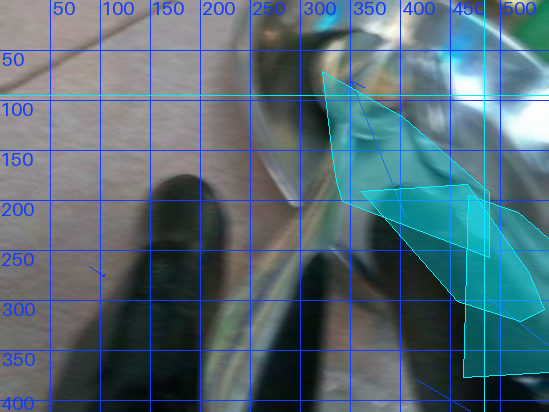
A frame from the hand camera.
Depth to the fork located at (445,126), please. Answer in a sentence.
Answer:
The fork located at (445,126) sits about 20.2 cm away.
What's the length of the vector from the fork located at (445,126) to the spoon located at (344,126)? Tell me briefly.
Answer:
About 5.4 cm, straight-line.
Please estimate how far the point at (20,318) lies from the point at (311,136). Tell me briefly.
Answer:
Somewhere around 10.4 cm.
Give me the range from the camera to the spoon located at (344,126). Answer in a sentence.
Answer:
Its depth is about 17.1 cm.
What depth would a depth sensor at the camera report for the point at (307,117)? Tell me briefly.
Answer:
About 17.5 cm from the camera.
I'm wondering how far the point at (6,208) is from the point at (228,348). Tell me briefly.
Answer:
About 7.8 cm.
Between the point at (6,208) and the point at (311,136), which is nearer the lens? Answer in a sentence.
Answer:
The point at (6,208) is closest.
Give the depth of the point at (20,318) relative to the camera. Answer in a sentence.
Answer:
It's 10.8 cm away.
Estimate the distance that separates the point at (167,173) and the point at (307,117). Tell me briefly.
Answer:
Close to 5.6 cm.
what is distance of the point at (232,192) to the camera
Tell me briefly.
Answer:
14.7 cm, roughly.
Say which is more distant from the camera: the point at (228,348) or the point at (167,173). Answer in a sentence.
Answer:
The more distant is the point at (167,173).
